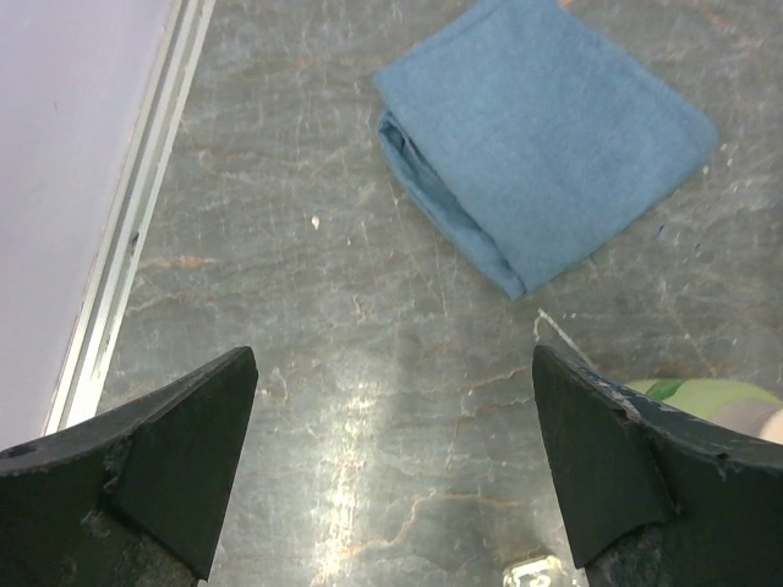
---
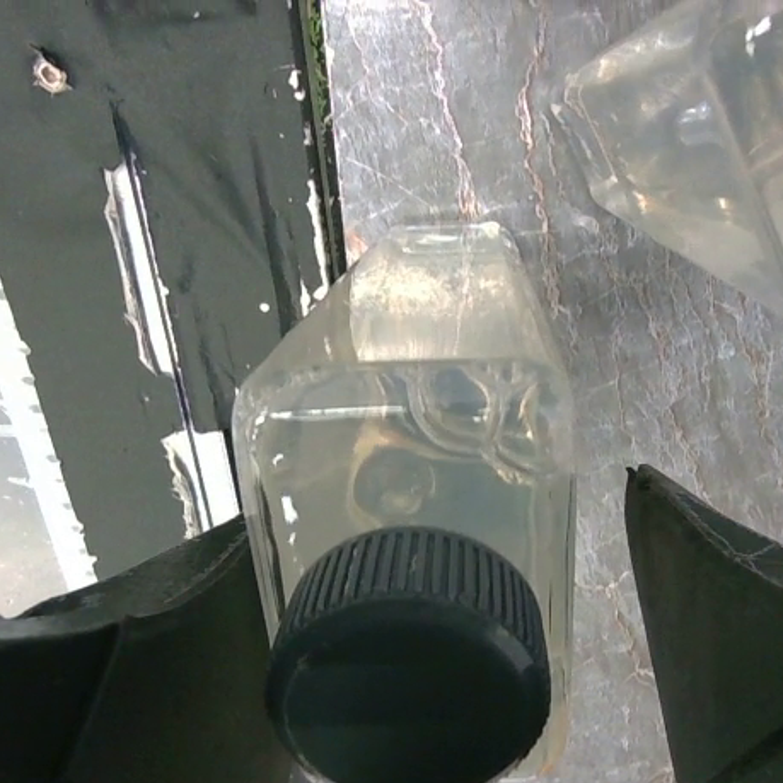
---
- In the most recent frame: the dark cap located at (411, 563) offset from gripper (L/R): left 0.007 m
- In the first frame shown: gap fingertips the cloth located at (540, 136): 0.300 m
